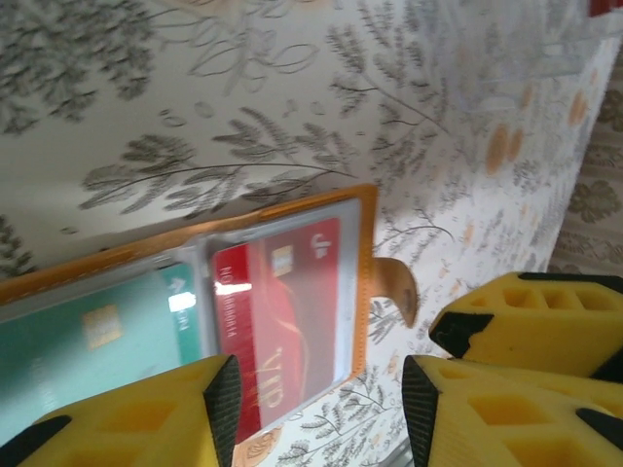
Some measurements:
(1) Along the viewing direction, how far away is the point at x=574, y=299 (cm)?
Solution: Somewhere near 12.8 cm.
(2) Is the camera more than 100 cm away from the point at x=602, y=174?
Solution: nope
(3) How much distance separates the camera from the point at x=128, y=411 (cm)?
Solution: Maybe 6.8 cm.
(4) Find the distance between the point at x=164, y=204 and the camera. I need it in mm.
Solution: Its depth is about 111 mm.
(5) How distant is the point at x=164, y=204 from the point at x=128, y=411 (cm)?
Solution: Roughly 6.0 cm in a straight line.
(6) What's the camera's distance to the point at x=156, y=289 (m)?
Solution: It's about 0.106 m away.
